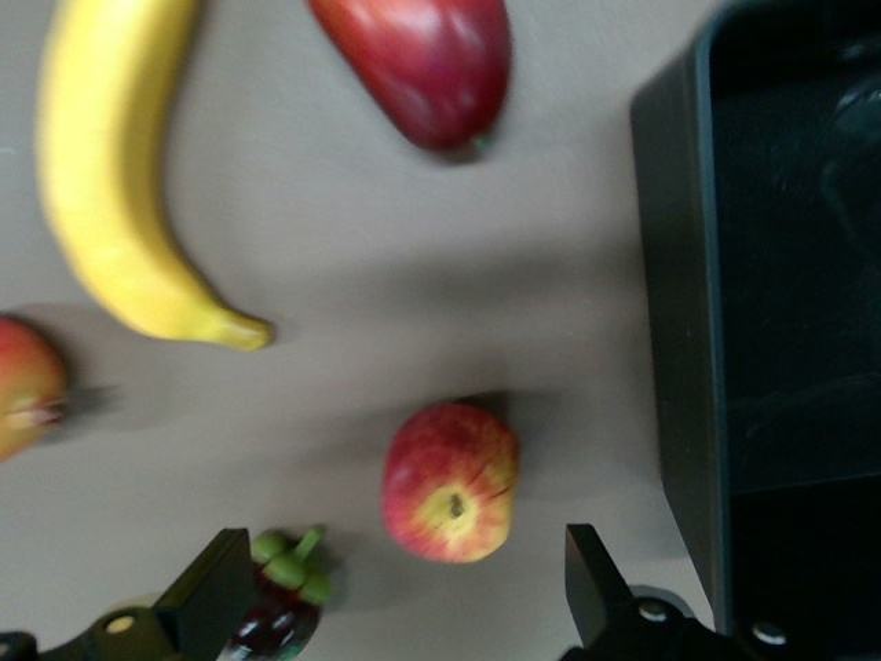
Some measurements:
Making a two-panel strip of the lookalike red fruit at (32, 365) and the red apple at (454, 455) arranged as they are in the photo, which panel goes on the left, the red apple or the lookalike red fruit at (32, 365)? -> the lookalike red fruit
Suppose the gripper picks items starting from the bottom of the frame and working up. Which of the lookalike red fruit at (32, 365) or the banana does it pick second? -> the banana
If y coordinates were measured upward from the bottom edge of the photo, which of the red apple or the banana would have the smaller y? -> the red apple
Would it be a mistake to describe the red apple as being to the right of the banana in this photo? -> no
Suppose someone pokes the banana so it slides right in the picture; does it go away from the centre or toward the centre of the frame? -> toward the centre
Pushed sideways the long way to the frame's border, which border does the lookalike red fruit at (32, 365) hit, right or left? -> right
